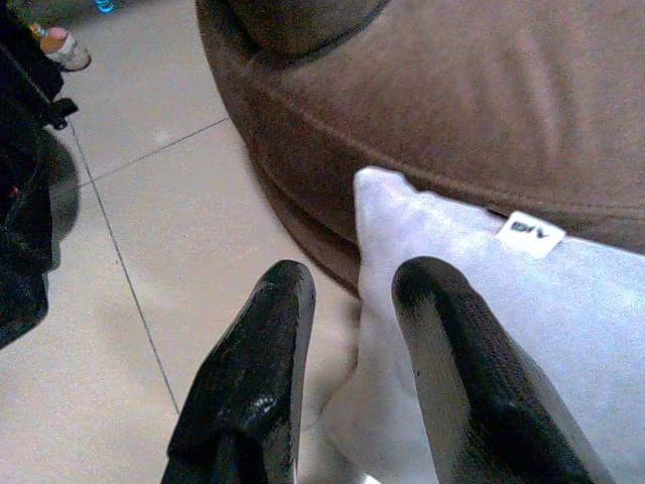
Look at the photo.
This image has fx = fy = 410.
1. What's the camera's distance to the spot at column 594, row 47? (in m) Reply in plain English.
The range from the camera to the spot at column 594, row 47 is 0.272 meters.
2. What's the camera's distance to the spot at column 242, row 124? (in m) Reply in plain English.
The range from the camera to the spot at column 242, row 124 is 0.452 meters.
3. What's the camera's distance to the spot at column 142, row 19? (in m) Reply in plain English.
The range from the camera to the spot at column 142, row 19 is 0.958 meters.
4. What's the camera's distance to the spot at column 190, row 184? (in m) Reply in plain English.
The range from the camera to the spot at column 190, row 184 is 0.737 meters.
